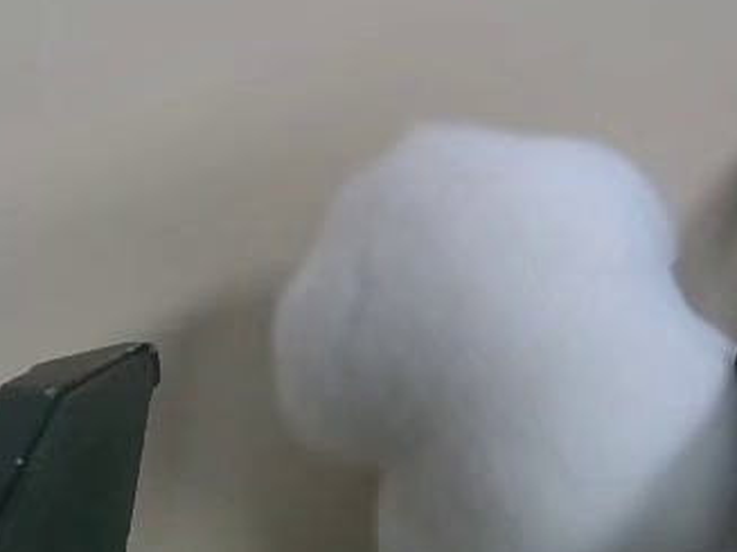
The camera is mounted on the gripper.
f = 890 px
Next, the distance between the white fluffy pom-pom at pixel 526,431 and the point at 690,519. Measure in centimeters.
2.1 centimeters
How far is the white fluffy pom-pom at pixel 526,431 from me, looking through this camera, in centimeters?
9.1 centimeters
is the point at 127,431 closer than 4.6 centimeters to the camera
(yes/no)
no
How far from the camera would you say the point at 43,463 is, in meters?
0.069 meters
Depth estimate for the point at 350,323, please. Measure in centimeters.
9.9 centimeters
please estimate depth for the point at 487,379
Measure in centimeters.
9.3 centimeters
